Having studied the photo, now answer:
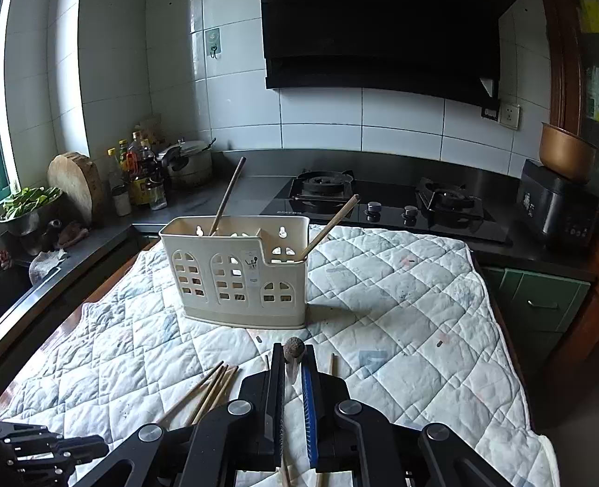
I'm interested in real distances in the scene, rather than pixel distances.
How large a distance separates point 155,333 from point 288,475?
0.287 metres

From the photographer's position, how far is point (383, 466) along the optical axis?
0.048 meters

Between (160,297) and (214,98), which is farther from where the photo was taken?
(214,98)

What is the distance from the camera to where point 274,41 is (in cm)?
88.8

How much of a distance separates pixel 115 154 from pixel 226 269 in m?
0.957

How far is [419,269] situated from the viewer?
51.7 centimetres

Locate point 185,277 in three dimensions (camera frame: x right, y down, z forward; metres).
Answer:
(-0.160, 0.045, 0.376)

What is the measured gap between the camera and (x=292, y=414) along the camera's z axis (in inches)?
10.59

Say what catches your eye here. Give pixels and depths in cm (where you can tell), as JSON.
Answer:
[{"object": "gas stove", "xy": [388, 197], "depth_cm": 94.8}, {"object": "cooker", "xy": [560, 207]}, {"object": "cream utensil holder", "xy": [239, 272], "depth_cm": 35.8}, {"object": "chopstick", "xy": [293, 349]}, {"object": "cutting board", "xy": [74, 183], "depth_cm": 75.6}]

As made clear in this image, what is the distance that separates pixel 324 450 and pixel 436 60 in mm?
1155

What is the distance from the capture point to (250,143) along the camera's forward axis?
1.204m

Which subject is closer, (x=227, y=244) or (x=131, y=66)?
(x=227, y=244)

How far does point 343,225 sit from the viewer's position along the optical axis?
0.761 metres

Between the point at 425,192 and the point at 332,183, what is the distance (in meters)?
0.320

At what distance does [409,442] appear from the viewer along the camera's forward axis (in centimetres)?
6.1

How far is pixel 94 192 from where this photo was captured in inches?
30.57

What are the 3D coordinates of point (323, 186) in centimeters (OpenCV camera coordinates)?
(7.6, -18.3, 90.2)

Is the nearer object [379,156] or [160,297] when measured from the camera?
[160,297]
